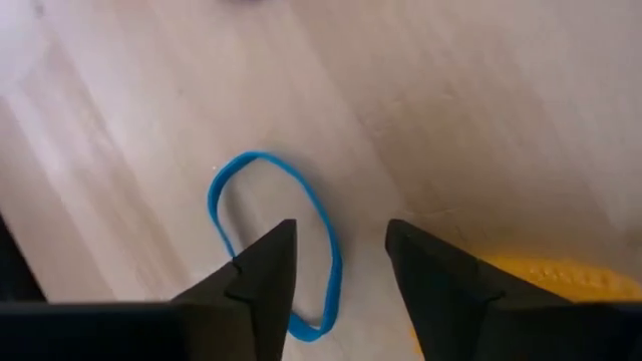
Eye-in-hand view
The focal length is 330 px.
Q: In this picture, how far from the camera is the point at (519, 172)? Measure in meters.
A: 0.089 m
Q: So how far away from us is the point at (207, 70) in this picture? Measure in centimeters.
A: 10.7 cm
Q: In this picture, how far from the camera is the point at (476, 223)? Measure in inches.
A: 3.7 in
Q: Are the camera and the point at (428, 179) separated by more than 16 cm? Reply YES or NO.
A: NO
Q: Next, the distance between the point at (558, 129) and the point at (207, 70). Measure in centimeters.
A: 10.5 cm
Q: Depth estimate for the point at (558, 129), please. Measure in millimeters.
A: 85 mm
